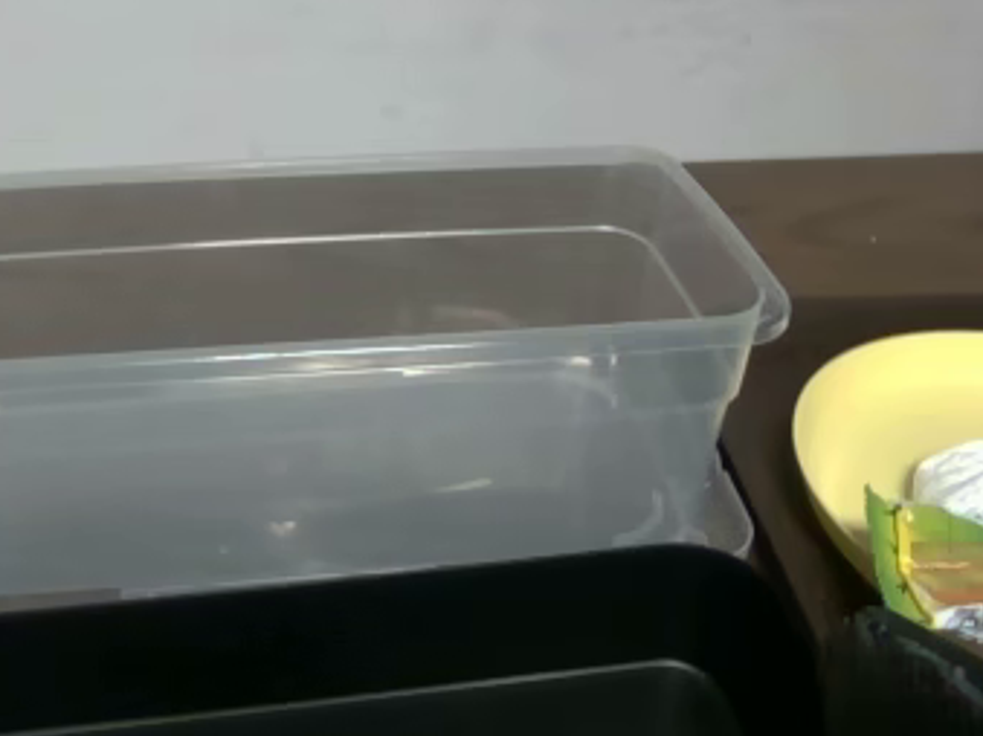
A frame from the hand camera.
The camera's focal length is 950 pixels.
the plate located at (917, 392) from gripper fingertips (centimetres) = 36.1
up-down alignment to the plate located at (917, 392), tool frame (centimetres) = 11.7 down
